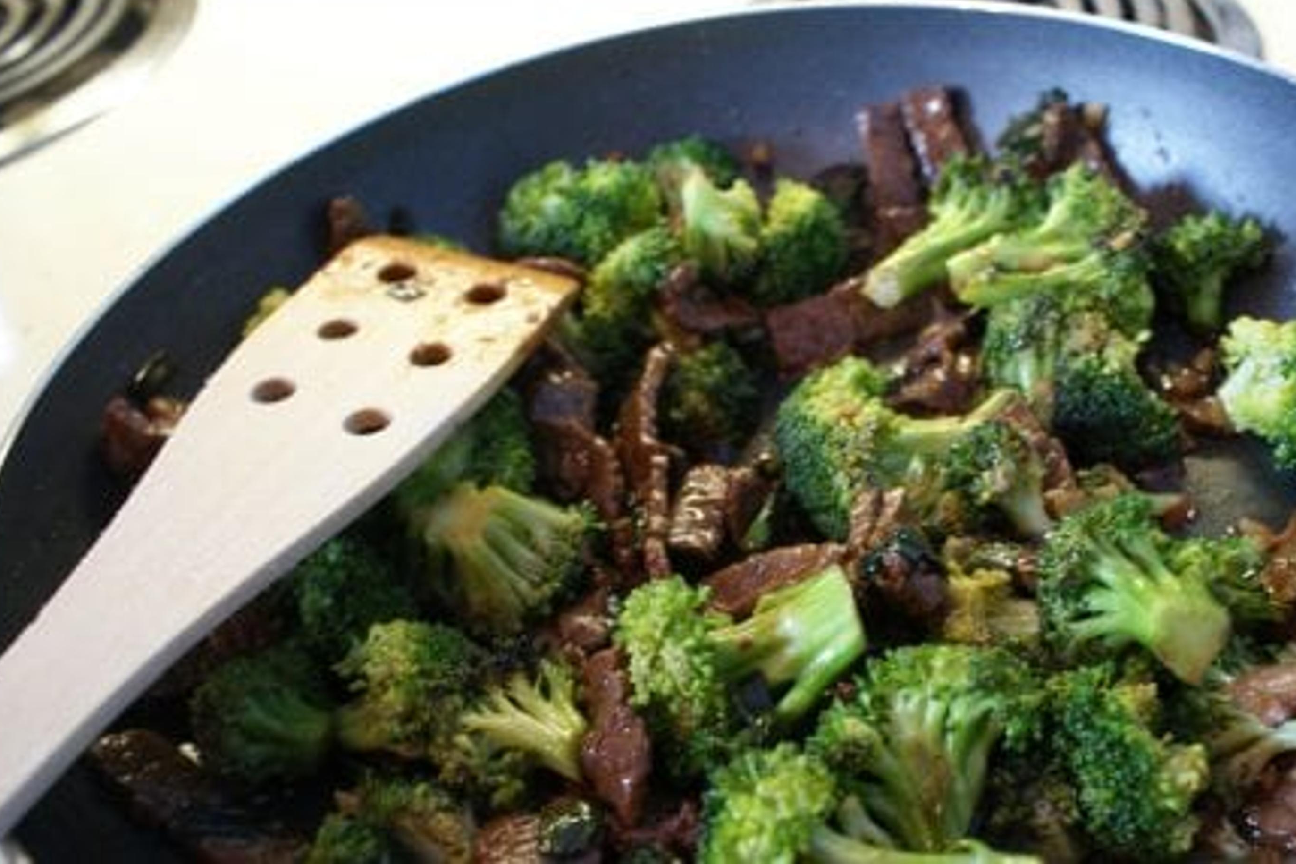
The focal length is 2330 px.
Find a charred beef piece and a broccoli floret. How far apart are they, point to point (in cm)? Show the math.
Charred beef piece: pixel (647, 460), depth ≈ 44.0 cm
Broccoli floret: pixel (903, 455), depth ≈ 43.0 cm
Gap across the image ≈ 4.8 cm
Depth gap = 44.0 − 43.0 = 1.0 cm
Total distance = √(gap across the image² + depth gap²) = √(4.8² + 1.0²) = 4.9 cm
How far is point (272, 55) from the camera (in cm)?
58.3
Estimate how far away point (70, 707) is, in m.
0.357
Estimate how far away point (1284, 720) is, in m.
0.375
